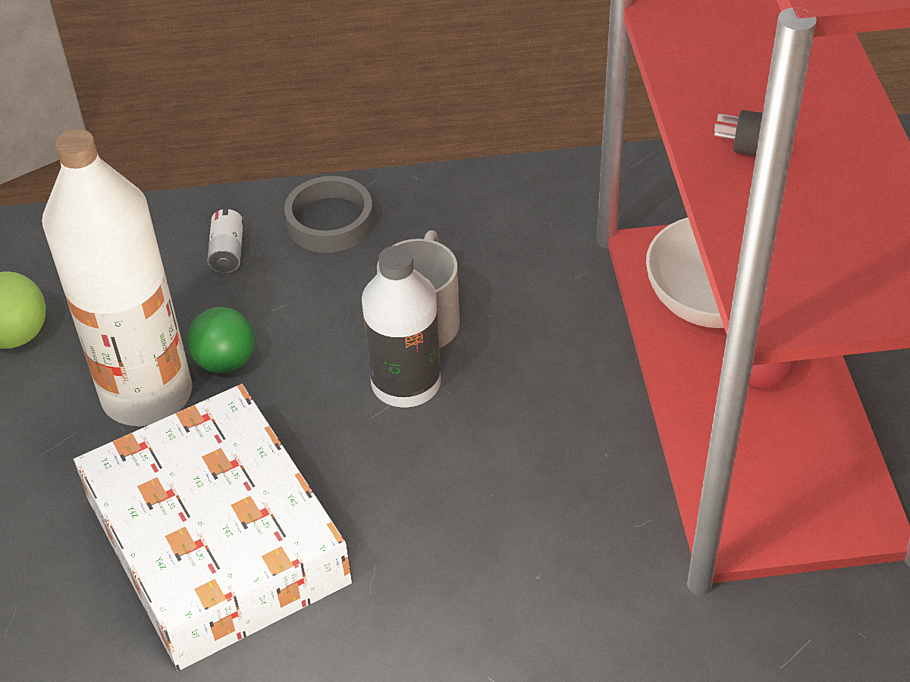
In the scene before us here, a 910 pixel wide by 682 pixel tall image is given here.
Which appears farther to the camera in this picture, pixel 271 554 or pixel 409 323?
pixel 409 323

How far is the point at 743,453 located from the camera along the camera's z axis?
1329mm

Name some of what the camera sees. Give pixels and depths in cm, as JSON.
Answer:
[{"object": "box", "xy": [213, 524], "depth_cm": 123.3}]

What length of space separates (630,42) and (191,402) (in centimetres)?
52.9

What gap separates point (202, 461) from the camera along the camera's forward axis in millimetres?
1277

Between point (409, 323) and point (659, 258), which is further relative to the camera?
point (659, 258)

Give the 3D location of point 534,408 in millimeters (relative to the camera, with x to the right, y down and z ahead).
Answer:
(74, 63, 1389)

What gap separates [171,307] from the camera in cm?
133.0

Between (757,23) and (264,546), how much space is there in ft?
2.020

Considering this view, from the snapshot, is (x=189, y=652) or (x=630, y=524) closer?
(x=189, y=652)

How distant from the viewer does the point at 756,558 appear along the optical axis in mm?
1255

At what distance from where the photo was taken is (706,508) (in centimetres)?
115.8

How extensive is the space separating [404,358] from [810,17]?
605mm

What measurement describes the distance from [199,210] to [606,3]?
201.6 centimetres

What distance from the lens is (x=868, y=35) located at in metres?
3.284

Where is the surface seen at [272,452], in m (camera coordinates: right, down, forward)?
(-0.158, 0.096, 1.282)

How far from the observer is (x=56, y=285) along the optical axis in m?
1.515

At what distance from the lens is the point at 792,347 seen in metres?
1.036
